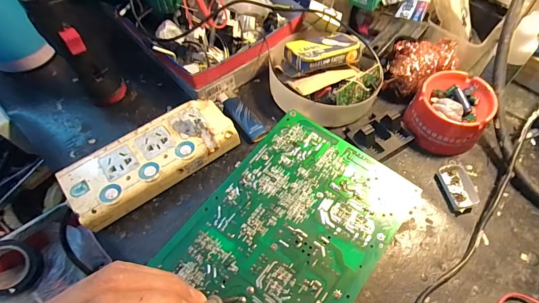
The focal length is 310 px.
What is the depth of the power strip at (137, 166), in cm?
32.6
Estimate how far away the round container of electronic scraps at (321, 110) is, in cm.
37.0
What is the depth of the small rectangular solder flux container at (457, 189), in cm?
32.7
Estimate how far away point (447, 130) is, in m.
0.33
